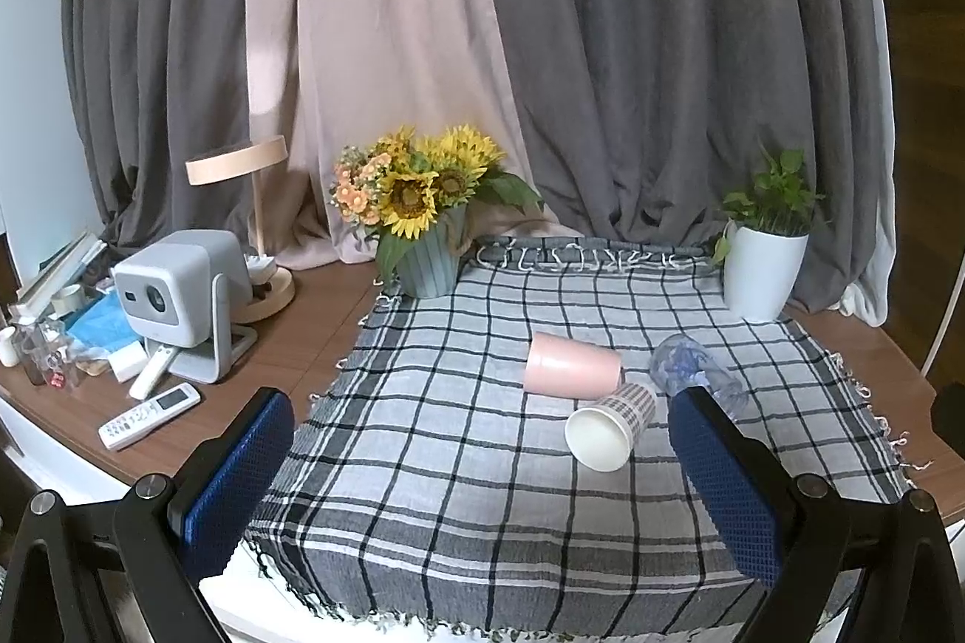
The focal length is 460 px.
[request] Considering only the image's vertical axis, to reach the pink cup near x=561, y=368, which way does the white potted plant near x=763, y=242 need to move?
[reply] Down.
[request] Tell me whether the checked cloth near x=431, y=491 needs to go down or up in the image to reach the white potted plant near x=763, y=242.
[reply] Up.
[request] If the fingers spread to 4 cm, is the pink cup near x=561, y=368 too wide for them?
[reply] Yes.
